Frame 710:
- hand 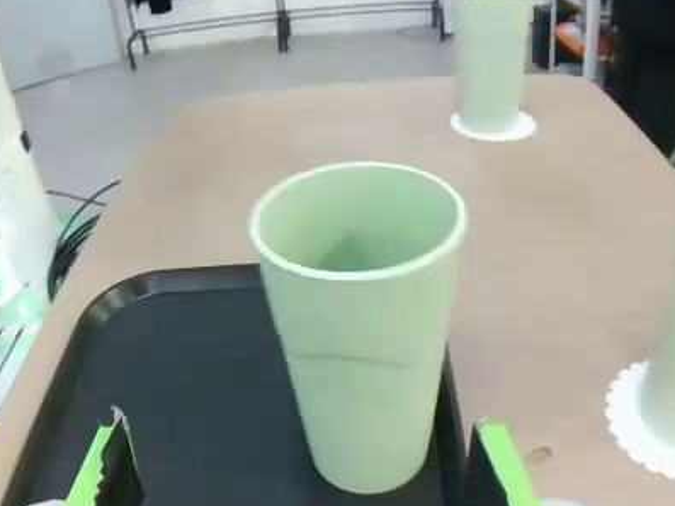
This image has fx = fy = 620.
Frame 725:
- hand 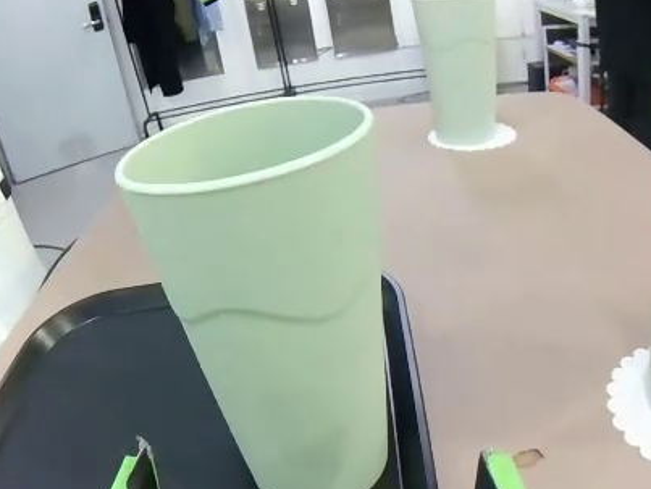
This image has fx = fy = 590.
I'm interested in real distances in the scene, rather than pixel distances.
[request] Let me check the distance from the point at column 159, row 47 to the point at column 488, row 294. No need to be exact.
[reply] approximately 369 cm
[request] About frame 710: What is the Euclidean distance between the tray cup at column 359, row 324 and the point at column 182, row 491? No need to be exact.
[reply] approximately 17 cm
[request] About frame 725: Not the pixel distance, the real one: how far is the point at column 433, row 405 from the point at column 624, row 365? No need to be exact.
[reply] approximately 11 cm
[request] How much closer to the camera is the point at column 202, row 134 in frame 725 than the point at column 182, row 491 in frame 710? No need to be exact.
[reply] 9 cm
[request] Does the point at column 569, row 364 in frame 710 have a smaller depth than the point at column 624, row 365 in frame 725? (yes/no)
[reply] no
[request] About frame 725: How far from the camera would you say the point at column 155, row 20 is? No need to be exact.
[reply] approximately 351 cm
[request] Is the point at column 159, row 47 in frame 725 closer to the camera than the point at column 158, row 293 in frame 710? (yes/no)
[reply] no
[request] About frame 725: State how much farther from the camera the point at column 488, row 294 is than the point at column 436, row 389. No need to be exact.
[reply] approximately 7 cm
